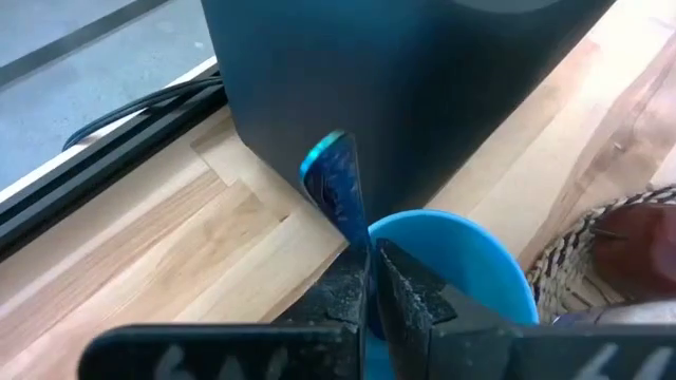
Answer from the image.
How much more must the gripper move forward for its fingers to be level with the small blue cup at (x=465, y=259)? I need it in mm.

31 millimeters

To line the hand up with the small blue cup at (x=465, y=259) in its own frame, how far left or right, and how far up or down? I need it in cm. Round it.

4 centimeters right; 2 centimeters down

